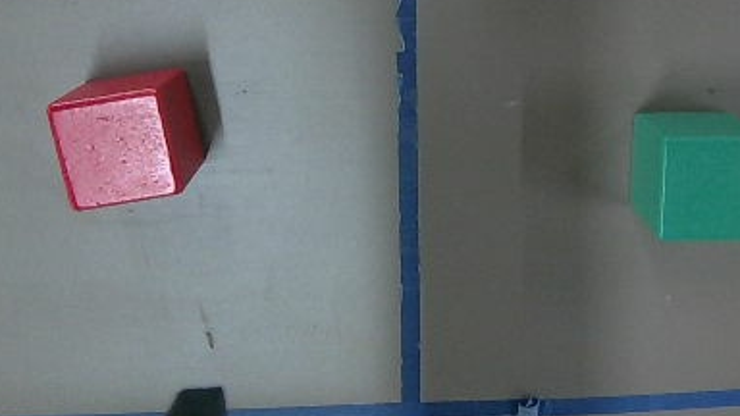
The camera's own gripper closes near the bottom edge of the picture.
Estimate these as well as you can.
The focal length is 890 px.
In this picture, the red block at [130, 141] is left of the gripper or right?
It's left for the red block at [130, 141].

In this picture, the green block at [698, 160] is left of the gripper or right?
It's right for the green block at [698, 160].

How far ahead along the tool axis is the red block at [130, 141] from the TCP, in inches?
Close to 8.8 in.

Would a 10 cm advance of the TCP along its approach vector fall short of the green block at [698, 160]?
Yes

